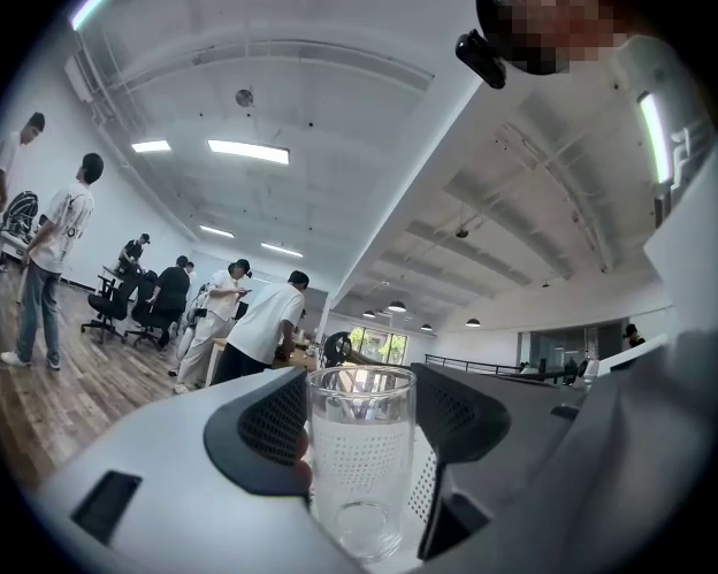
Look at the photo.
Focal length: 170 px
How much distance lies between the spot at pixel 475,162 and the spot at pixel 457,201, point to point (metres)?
0.87
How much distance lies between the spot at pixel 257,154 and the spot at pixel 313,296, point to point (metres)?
4.21
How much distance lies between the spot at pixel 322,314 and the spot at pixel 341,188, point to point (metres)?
3.63
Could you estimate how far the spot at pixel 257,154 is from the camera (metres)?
1.57
